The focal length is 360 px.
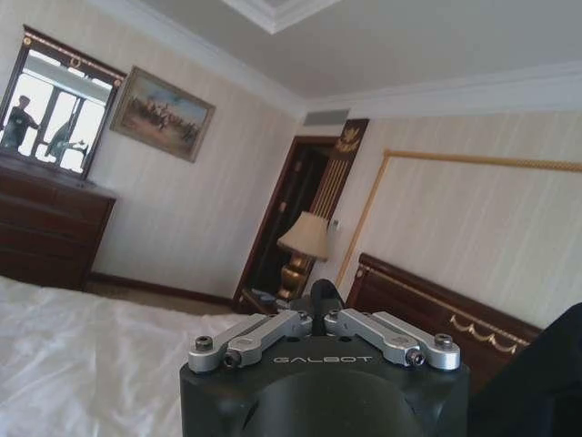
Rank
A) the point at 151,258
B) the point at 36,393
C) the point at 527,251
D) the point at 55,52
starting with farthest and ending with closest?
the point at 151,258 → the point at 55,52 → the point at 527,251 → the point at 36,393

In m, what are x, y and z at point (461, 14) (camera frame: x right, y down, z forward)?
(0.843, -1.040, 1.773)

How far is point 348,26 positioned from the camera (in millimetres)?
2242

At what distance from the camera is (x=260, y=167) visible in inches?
152.47

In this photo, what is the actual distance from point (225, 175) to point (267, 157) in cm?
51.7

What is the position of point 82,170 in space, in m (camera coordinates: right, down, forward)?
(-1.776, -0.443, 3.021)

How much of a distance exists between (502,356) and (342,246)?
138.0 cm

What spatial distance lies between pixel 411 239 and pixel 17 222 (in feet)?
8.96

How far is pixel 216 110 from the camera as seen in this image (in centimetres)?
351.2

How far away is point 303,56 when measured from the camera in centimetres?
289.5

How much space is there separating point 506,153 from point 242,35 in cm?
215.0

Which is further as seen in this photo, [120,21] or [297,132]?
[297,132]

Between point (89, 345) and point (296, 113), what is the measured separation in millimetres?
3270

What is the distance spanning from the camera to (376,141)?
2.87 metres

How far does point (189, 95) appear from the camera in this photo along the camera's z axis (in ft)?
10.99

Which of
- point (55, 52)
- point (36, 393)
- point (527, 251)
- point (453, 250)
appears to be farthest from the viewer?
point (55, 52)

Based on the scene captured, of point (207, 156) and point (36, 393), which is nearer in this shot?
point (36, 393)

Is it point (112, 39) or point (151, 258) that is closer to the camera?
point (112, 39)

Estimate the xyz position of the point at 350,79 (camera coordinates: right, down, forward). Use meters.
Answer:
(0.485, -1.194, 2.983)

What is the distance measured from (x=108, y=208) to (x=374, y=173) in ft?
6.88

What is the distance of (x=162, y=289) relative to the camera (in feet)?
11.84

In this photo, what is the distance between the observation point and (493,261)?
1848 millimetres

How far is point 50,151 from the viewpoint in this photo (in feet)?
9.49
